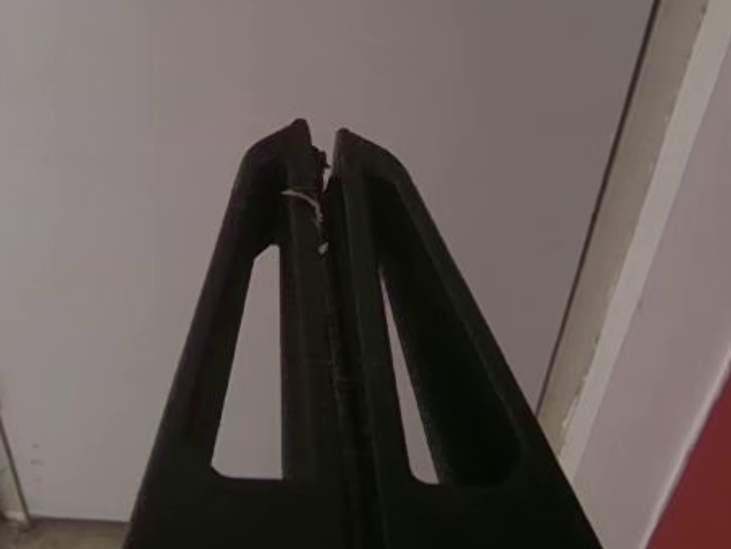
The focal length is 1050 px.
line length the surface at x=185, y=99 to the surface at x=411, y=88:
15.5 cm
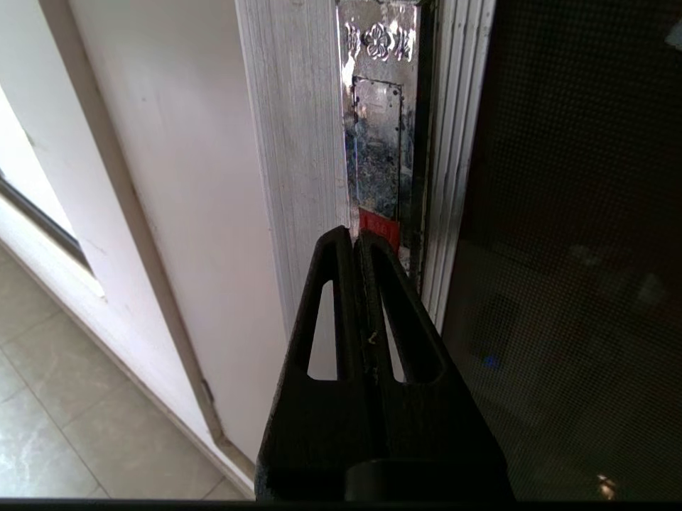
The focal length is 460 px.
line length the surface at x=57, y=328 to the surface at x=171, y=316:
130.6 cm
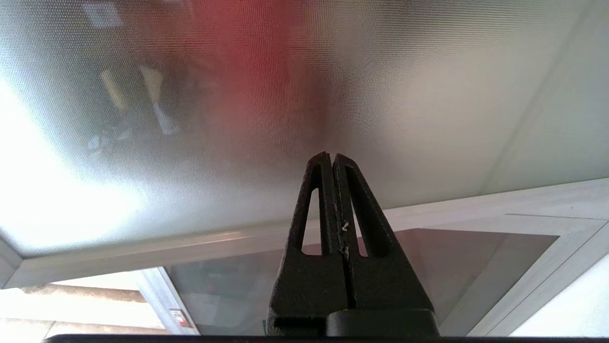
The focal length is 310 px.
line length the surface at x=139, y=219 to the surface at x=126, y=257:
4.7 cm
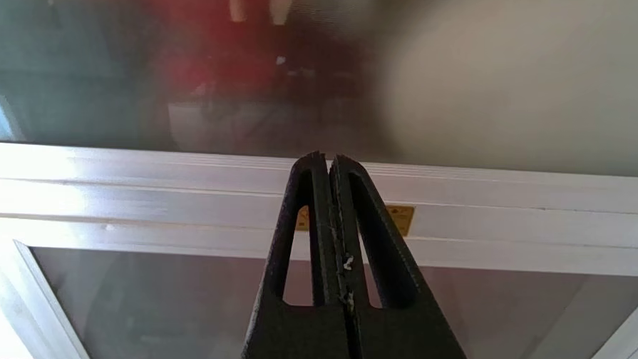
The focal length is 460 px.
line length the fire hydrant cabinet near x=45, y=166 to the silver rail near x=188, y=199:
10.7 cm
